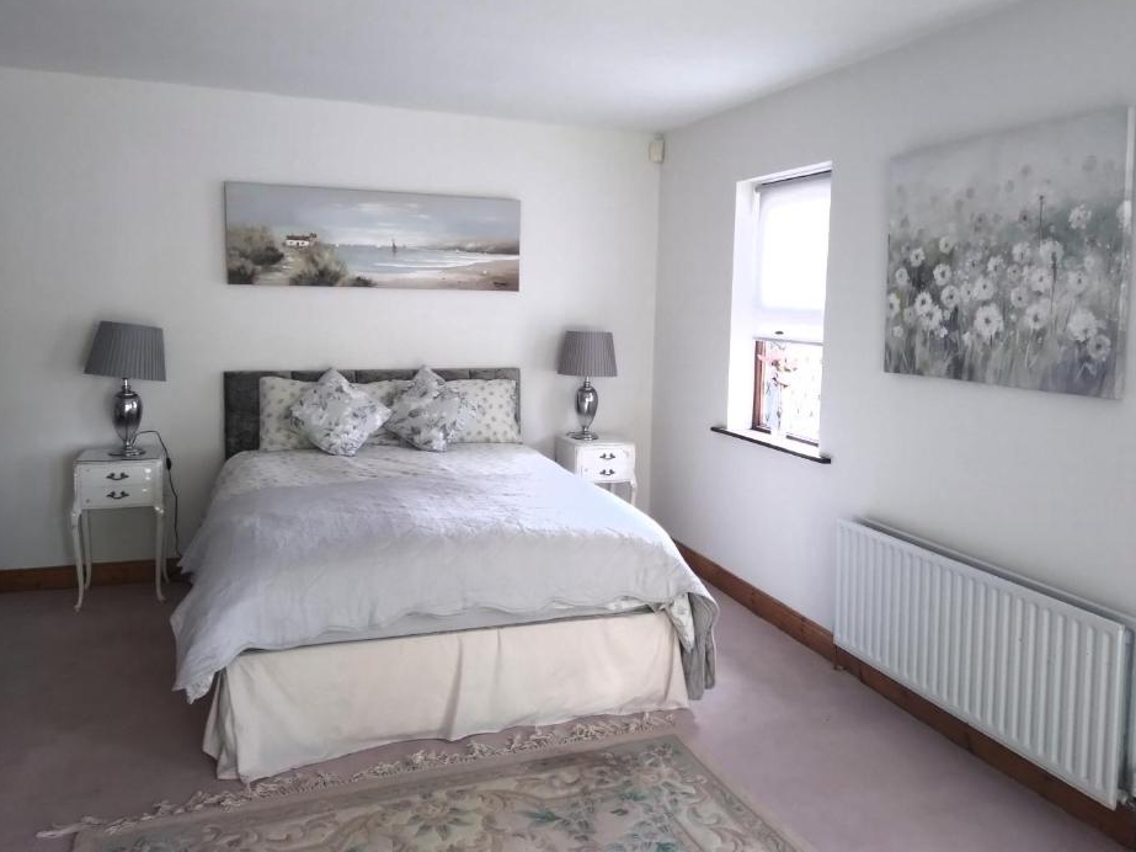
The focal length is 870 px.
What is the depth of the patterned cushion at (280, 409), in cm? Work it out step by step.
Edges: (284, 377), (284, 450)
True size ~ 38.0 cm
Size in the image = 450 - 377 = 73 px
Distance = focal length * true size / size in the image = 870 * 38.0 / 73 = 452.9 cm
